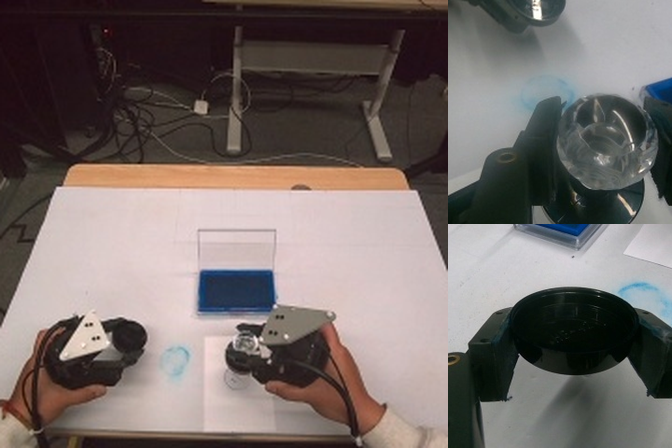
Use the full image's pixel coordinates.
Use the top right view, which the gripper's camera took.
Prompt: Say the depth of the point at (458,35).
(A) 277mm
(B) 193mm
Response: A

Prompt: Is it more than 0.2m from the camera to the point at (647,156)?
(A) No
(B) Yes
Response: A

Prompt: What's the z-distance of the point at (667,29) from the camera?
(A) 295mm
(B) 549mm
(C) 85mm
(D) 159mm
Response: A

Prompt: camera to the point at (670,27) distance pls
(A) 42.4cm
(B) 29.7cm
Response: B

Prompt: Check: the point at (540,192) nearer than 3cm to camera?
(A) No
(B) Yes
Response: A

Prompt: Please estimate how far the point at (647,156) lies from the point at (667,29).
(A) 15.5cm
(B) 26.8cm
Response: B

